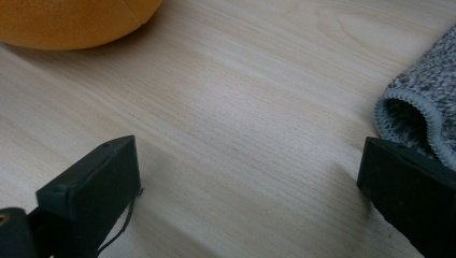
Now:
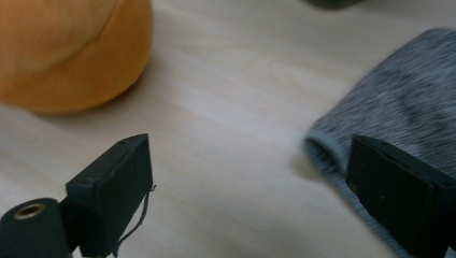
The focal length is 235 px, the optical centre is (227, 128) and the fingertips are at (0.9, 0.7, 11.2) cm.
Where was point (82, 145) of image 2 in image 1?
[76, 97]
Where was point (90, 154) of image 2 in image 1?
[86, 108]
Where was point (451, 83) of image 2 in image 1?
out of view
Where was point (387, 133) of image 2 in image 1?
out of view
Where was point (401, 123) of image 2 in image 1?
out of view
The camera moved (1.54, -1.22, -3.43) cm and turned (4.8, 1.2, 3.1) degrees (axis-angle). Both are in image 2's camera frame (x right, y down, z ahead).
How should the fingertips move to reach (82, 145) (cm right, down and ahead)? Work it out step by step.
Match in image 1: (76, 97)
Lens distortion: small
Corrected for the turn = (76, 97) rotated by (-4.8, -1.2, -3.1) degrees = (69, 125)
Disparity in y = 125 − 145 = -20 px
Pixels from centre = 125 − 128 = -3 px
Depth = (focal length × move down − pixels from centre × move ahead) ÷ disparity = (235 × (-1.22) − (-3) × (-3.43)) ÷ (-20) = (-286.7 − 10.29) ÷ (-20) = -296.99 ÷ (-20) = 14.8 cm
Right of the camera = (x − centre x) × depth ÷ focal length = (82 − 227) × 14.8 ÷ 235 = -9.1 cm
Down from the camera = (y − centre y) × depth ÷ focal length = (145 − 128) × 14.8 ÷ 235 = 1.1 cm
From the fingertips = (right, down, depth) − fingertips = (-9.1, 1.1, 14.8) − (0.9, 0.7, 11.2) = (-10.0, 0.4, 3.6) cm
Is that point where the fingertips would close? no
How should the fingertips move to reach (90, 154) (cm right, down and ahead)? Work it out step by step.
Match in image 1: (86, 108)
Lens distortion: small
Corrected for the turn = (86, 108) rotated by (-4.8, -1.2, -3.1) degrees = (79, 135)
Disparity in y = 135 − 154 = -19 px
Pixels from centre = 135 − 128 = 7 px
Depth = (focal length × move down − pixels from centre × move ahead) ÷ disparity = (235 × (-1.22) − 7 × (-3.43)) ÷ (-19) = (-286.7 − (-24.01)) ÷ (-19) = -262.69 ÷ (-19) = 13.8 cm
Right of the camera = (x − centre x) × depth ÷ focal length = (90 − 227) × 13.8 ÷ 235 = -8.0 cm
Down from the camera = (y − centre y) × depth ÷ focal length = (154 − 128) × 13.8 ÷ 235 = 1.5 cm
From the fingertips = (right, down, depth) − fingertips = (-8.0, 1.5, 13.8) − (0.9, 0.7, 11.2) = (-8.9, 0.8, 2.6) cm
Is that point where the fingertips would close? no
